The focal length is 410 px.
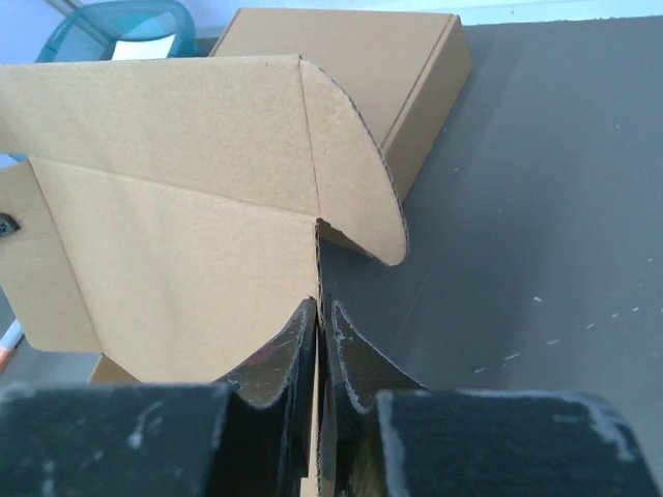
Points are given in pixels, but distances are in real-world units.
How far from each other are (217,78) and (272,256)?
7.4cm

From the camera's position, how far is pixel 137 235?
24.3 cm

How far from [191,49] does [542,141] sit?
0.379m

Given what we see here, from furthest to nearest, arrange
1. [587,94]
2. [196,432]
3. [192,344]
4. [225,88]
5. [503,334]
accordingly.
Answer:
[587,94] > [503,334] > [192,344] > [225,88] > [196,432]

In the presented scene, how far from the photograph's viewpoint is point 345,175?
13.9 centimetres

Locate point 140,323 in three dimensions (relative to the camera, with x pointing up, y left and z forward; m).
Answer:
(-0.051, 0.135, 0.285)

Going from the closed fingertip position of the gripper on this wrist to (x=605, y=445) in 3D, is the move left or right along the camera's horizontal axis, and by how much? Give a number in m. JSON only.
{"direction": "right", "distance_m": 0.025}

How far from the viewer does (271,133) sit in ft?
0.476

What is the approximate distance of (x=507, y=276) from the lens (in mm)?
285

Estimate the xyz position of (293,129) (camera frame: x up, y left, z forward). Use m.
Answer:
(0.042, 0.013, 0.139)

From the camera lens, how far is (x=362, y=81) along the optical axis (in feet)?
1.057

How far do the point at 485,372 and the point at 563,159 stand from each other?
0.162 m

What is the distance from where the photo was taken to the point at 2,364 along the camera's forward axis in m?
0.545

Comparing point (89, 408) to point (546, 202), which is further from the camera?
point (546, 202)

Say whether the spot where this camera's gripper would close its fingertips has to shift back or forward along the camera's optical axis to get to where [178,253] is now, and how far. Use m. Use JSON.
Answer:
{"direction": "forward", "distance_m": 0.075}

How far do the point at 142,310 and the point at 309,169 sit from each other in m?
0.191

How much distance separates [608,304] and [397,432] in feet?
0.909

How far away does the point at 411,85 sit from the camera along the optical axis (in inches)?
11.75

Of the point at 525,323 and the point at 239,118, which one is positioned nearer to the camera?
the point at 239,118

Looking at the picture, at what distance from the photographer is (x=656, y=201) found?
0.257 meters

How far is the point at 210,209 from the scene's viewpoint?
0.192 metres

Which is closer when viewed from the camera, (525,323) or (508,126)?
(525,323)

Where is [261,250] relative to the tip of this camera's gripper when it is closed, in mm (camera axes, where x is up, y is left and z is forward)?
(21, 28, 33)

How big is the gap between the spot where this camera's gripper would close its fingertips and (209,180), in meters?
0.080

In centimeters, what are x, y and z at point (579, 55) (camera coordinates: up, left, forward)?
(15.2, -19.2, 31.1)

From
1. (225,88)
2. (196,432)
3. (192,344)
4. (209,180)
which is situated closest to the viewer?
(196,432)

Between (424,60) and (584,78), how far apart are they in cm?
12.3
